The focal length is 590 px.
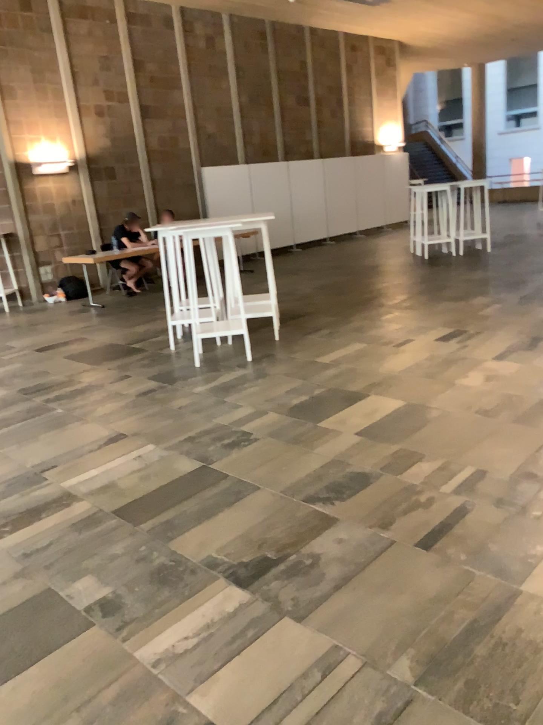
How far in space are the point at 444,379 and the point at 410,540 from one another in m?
1.97

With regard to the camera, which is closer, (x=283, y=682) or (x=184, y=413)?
(x=283, y=682)

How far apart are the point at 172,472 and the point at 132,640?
1.26 metres

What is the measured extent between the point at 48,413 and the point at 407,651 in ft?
10.8

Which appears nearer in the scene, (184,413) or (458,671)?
(458,671)

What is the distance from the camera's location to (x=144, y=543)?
8.54 ft

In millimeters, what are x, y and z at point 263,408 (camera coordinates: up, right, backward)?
(-361, -49, -4031)

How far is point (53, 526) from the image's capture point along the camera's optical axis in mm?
2820

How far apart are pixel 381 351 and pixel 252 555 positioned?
281cm

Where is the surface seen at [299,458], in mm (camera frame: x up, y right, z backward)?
(-570, 162, -3252)

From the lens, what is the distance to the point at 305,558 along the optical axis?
2.38 metres

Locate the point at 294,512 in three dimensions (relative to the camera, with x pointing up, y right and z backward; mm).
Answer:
(-725, 110, -2729)

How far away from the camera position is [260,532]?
2.60 m

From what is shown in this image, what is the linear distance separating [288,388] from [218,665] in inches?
102

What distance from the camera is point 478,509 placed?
259 cm

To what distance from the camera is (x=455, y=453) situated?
3133mm

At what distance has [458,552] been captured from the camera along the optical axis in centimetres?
231

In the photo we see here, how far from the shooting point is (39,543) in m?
2.69

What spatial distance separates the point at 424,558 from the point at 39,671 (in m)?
1.42

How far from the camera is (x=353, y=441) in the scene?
339 centimetres
